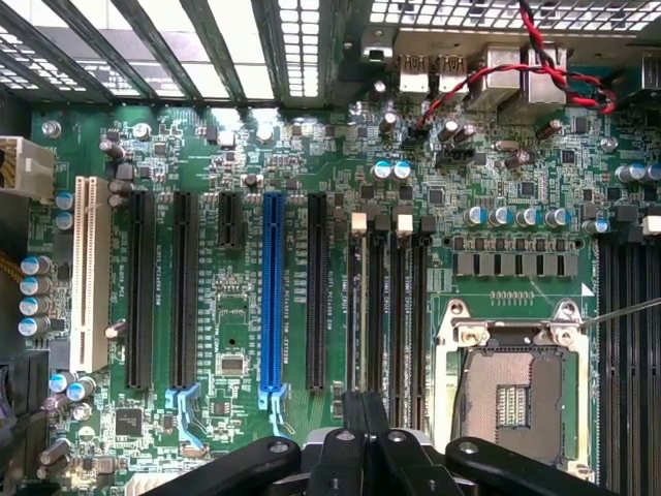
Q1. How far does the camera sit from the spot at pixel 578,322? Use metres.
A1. 0.194 metres

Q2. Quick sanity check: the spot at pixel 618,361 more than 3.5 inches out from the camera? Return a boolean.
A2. true

